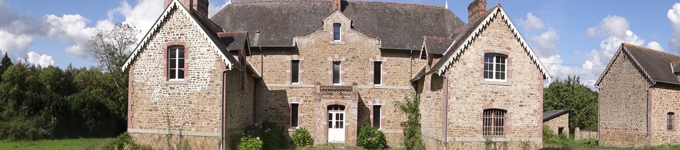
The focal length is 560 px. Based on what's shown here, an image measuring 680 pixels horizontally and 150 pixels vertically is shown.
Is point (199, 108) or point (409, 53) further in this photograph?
point (409, 53)

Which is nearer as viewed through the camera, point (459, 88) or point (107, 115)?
point (459, 88)

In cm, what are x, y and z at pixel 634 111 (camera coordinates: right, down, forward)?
(1509, 185, 2861)

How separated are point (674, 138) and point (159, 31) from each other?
84.6ft

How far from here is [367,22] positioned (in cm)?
2622

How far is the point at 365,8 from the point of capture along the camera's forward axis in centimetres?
2713

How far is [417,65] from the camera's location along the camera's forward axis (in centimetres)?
2491

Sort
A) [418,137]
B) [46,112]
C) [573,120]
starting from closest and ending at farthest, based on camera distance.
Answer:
[418,137], [46,112], [573,120]

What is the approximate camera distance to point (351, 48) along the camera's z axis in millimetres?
24434

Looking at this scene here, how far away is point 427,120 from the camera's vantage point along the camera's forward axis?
22.5 meters

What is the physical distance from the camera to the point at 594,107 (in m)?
42.6

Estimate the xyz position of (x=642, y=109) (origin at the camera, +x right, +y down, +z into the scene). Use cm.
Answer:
(1530, 173, 2823)

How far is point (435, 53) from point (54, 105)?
2077 cm

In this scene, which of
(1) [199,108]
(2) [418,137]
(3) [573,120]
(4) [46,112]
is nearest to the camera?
(1) [199,108]

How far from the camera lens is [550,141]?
28035 millimetres

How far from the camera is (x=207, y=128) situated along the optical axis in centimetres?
1947

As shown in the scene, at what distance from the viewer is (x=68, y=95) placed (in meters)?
35.5

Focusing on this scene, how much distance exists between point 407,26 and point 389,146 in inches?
224

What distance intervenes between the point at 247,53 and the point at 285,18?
2.92 m

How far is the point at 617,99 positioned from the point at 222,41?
20.7 m

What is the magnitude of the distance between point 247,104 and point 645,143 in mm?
19752

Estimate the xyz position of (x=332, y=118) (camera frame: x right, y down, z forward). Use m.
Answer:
(-0.33, 1.85, 24.10)

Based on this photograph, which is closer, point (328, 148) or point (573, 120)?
point (328, 148)
